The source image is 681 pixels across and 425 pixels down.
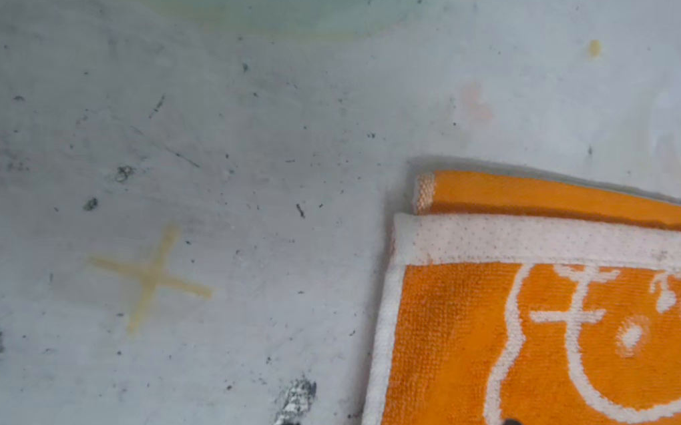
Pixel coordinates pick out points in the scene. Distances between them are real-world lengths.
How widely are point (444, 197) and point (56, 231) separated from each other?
0.116 metres

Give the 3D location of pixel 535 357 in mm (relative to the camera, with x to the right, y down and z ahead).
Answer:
(78, 54, 171)

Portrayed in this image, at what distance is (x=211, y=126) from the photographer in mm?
142

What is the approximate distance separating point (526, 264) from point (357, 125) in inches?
3.15

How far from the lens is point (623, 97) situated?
17.3cm

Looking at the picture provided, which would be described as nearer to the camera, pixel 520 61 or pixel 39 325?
pixel 39 325

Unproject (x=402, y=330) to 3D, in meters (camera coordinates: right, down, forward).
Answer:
(0.022, 0.038, 0.156)

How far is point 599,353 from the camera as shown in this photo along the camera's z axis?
17.8cm

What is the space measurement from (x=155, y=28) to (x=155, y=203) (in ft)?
0.155

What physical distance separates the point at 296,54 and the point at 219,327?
0.084 metres

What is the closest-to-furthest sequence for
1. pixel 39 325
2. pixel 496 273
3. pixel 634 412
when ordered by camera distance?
1. pixel 39 325
2. pixel 496 273
3. pixel 634 412

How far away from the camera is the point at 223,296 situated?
148mm

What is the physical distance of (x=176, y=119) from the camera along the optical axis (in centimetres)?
13.9

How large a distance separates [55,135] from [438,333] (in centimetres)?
12.9

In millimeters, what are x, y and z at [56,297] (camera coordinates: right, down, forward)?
(-77, 22, 139)

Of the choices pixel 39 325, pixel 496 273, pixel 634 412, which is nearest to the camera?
pixel 39 325

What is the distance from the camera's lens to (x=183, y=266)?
145 mm

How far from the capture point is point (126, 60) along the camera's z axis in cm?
13.5

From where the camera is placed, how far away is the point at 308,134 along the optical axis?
14.8 cm

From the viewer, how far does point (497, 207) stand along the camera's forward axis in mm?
161

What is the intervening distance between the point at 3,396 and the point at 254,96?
0.340ft

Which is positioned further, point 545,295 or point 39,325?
point 545,295

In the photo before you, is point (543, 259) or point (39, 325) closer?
point (39, 325)
